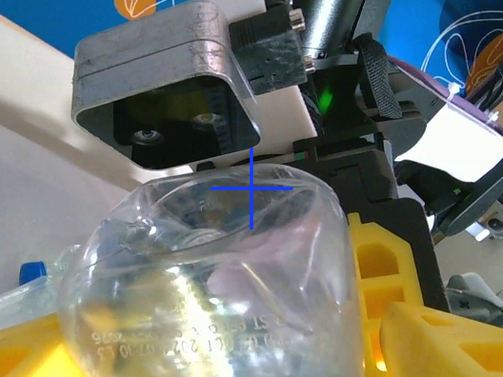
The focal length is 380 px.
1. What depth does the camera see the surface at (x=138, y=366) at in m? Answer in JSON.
{"estimate_m": 0.062}
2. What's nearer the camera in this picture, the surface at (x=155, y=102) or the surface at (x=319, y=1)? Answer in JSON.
{"estimate": "surface at (x=155, y=102)"}
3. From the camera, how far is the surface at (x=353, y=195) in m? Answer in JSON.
{"estimate_m": 0.118}
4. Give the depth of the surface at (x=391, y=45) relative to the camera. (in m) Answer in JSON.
{"estimate_m": 0.608}
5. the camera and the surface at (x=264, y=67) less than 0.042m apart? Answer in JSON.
{"estimate": false}
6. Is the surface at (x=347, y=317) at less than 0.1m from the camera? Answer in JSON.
{"estimate": true}
